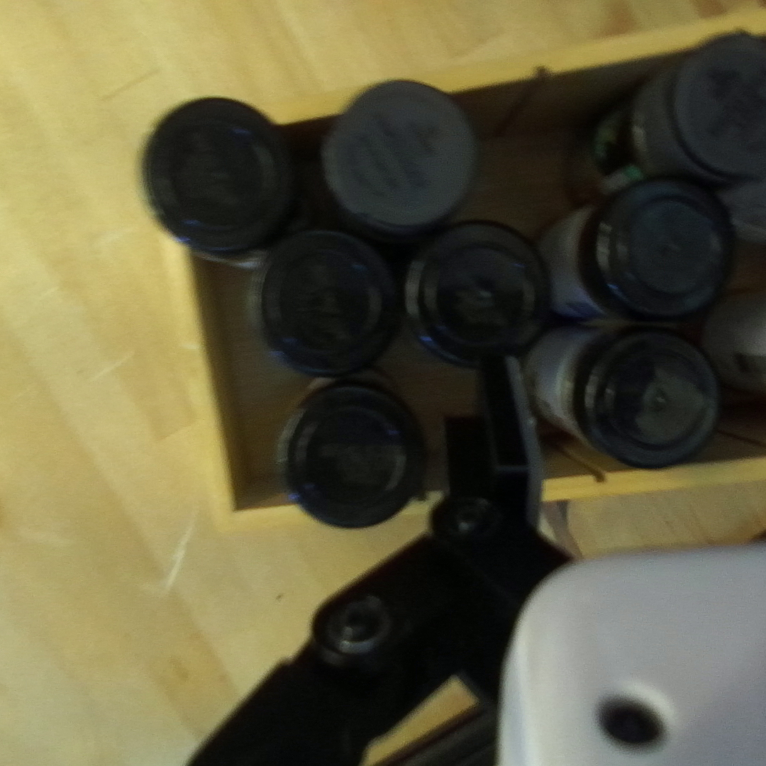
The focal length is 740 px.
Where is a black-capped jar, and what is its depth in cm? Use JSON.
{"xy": [639, 248], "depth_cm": 22.5}
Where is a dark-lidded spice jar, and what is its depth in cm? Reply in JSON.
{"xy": [478, 275], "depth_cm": 21.9}
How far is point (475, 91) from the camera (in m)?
0.244
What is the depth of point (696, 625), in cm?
8.1
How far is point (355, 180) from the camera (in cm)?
20.9
